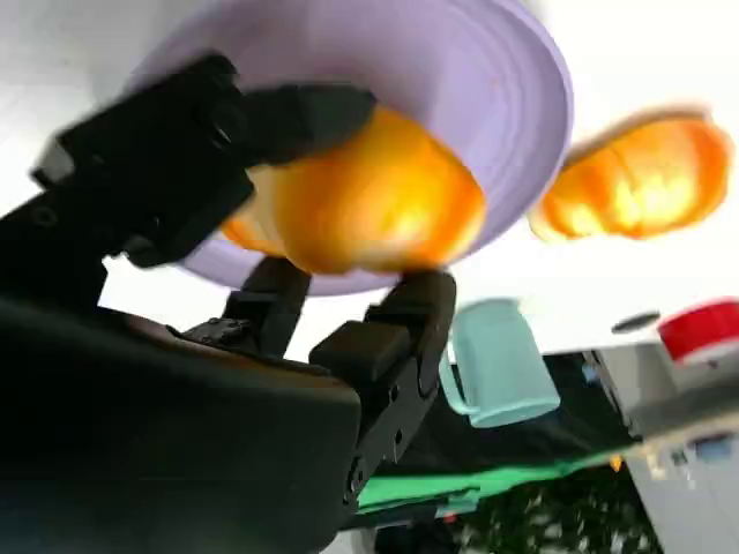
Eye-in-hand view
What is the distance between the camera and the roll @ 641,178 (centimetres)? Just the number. 22.2
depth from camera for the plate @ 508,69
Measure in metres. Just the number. 0.176
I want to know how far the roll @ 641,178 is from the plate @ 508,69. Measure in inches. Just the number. 3.9
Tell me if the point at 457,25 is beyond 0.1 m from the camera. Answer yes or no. Yes
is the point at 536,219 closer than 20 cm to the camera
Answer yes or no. No
